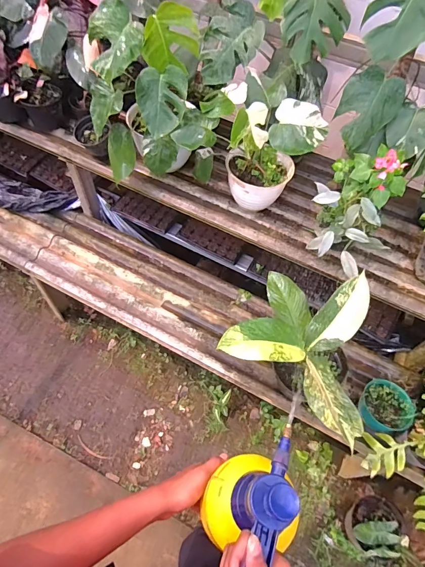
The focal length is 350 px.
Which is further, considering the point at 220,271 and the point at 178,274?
the point at 220,271

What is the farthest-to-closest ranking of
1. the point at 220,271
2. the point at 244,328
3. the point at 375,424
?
1. the point at 220,271
2. the point at 375,424
3. the point at 244,328

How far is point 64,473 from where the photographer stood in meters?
1.397

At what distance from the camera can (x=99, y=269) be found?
4.593 feet

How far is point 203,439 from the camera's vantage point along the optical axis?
1486mm

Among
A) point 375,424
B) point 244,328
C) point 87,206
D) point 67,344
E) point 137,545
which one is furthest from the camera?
point 67,344

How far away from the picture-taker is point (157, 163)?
1.109 m

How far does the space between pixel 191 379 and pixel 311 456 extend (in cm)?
60.1

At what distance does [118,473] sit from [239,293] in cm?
87.5

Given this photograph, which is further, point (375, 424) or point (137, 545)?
point (137, 545)

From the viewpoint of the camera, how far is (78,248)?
1444 mm

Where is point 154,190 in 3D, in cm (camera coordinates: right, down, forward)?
(-21.0, -33.8, 127.1)

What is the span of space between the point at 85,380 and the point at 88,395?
6.9 cm

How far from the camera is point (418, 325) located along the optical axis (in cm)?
138.9

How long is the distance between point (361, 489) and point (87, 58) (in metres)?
1.866

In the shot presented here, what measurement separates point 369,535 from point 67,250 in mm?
1505

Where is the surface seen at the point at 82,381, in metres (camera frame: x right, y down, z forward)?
(-0.592, 0.449, 1.603)

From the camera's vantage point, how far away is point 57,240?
146.4cm

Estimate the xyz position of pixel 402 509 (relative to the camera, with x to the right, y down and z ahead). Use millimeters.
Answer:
(747, 887, 1381)

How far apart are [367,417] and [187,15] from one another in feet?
4.119

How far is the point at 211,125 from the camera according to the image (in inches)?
38.89

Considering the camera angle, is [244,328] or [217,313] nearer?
[244,328]

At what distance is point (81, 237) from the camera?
4.830ft
